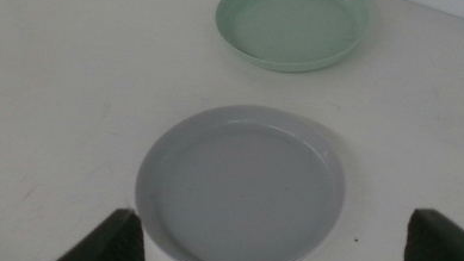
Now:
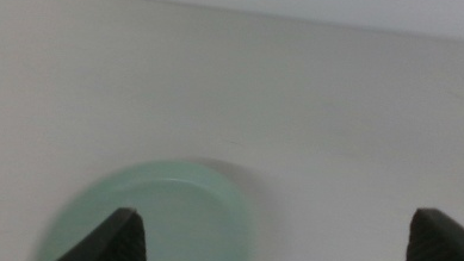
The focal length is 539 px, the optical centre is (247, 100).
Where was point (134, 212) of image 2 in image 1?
on the gripper
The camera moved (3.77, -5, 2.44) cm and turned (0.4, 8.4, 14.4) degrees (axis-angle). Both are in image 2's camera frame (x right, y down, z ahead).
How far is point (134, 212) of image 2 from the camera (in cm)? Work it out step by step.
Same point in image 1: it moves with the camera, so can't triangulate
Depth by eye ≈ 11.2 cm
